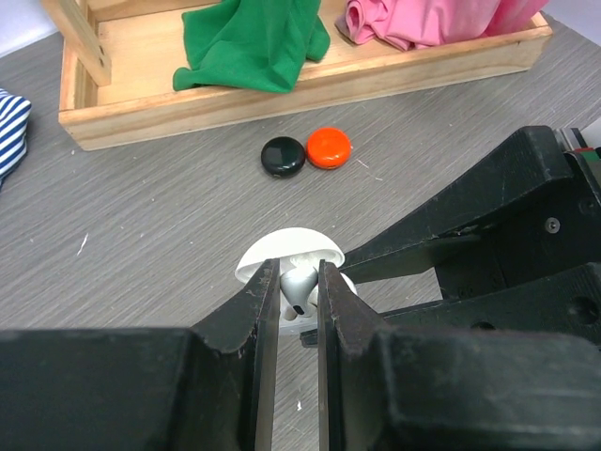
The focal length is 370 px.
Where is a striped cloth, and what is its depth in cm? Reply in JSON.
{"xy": [15, 108], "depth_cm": 40.6}
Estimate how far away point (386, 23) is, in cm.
48.0
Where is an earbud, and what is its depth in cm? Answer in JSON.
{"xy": [297, 282], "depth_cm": 14.9}
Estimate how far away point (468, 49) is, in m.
0.419
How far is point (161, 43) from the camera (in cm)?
49.3
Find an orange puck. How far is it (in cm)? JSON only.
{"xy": [329, 146], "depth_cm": 40.2}
